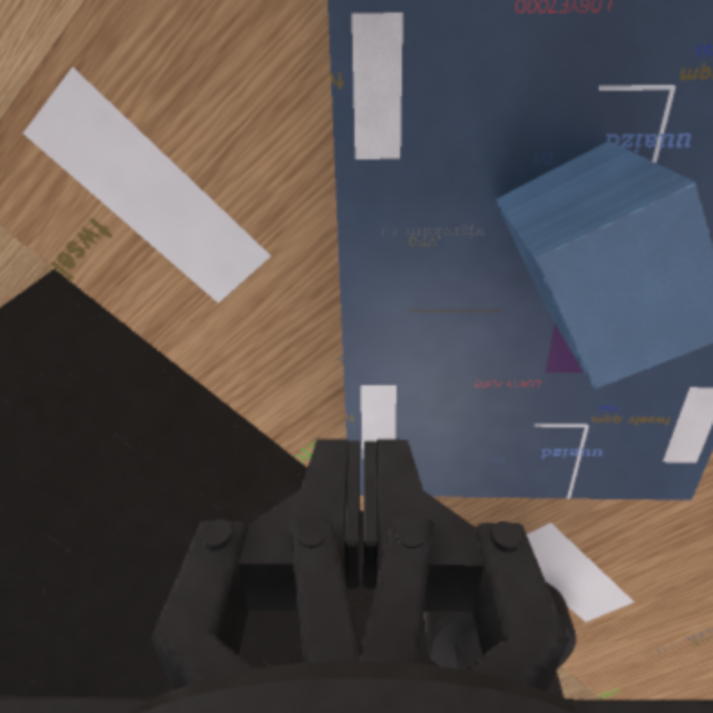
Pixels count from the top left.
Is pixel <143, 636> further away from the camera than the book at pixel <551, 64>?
Yes
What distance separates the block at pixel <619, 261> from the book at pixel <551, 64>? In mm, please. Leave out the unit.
64
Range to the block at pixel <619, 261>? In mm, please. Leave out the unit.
117
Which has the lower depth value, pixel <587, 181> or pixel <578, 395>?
pixel <587, 181>
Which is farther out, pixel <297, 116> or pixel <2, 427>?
pixel <2, 427>
